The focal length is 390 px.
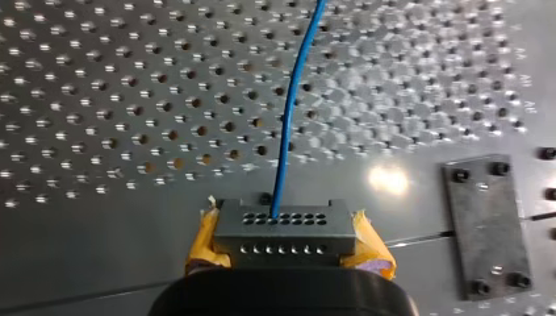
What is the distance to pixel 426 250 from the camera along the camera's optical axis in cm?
28.3

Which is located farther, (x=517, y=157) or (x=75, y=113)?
(x=517, y=157)

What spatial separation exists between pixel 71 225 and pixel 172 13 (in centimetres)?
16.0

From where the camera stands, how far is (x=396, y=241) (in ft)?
0.924

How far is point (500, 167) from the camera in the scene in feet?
0.921

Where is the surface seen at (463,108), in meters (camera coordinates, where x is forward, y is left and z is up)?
(0.292, -0.136, 0.036)

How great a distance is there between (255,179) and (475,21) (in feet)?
0.651

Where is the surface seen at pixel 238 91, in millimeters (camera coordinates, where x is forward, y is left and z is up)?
(279, 28, 46)

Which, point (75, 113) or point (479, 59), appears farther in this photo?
point (479, 59)

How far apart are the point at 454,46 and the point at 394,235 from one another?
0.471 feet

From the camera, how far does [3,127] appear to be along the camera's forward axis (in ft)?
0.871

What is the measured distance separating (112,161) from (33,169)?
52 millimetres

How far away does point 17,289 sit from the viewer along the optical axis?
0.262 meters

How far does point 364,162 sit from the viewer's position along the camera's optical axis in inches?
11.13

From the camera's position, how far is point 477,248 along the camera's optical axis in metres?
0.281

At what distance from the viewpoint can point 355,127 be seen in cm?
28.4
